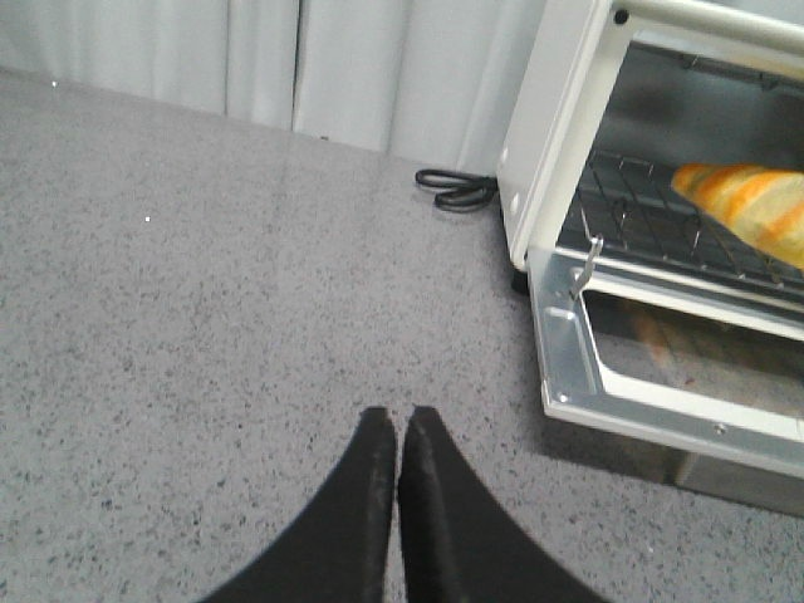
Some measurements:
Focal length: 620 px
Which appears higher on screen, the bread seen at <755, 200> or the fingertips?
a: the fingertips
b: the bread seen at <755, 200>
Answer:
b
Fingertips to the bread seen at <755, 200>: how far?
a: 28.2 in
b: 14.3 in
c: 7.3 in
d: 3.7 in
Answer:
b
